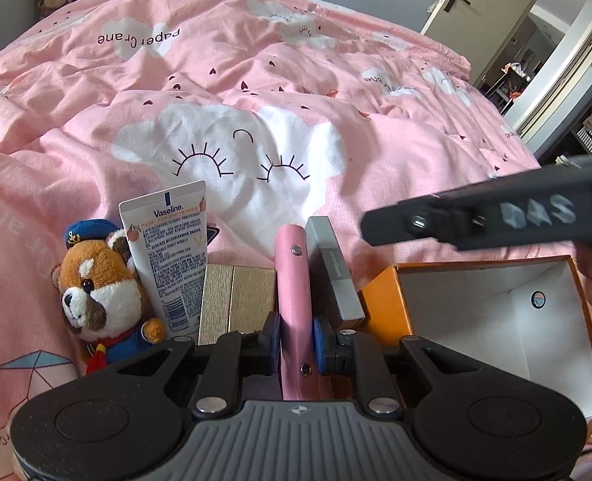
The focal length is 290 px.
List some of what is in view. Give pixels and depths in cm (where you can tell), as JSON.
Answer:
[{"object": "orange container", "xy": [380, 301], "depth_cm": 16.6}, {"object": "rumpled pink duvet", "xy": [297, 104], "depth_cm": 32.0}, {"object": "doorway", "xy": [533, 57]}, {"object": "Vaseline tube", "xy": [171, 262], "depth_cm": 16.8}, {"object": "grey box", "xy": [332, 275], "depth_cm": 17.5}, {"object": "gold box", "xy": [238, 297], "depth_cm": 17.5}]

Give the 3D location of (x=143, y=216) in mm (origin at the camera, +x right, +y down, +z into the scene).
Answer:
(-85, -14, 149)

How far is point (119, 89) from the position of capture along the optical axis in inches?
11.79

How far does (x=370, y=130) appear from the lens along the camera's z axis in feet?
1.228

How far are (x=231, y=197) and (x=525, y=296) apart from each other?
39.1cm

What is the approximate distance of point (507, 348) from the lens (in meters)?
0.290

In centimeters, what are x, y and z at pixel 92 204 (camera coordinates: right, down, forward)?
(-15.9, -3.0, 18.9)

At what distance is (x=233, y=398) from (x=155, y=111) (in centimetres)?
27.8

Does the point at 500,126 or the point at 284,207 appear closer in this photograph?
the point at 284,207

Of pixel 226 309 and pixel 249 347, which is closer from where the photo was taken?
pixel 249 347

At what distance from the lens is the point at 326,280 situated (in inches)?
6.93

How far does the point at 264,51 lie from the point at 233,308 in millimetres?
489

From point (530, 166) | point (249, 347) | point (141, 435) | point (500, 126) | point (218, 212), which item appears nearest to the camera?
point (141, 435)

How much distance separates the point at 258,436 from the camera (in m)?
0.048

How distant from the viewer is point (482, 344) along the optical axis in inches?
11.11

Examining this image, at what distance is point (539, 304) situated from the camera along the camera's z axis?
0.928 feet

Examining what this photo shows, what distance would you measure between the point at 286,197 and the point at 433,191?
0.163 meters

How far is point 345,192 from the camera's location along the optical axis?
0.885 feet
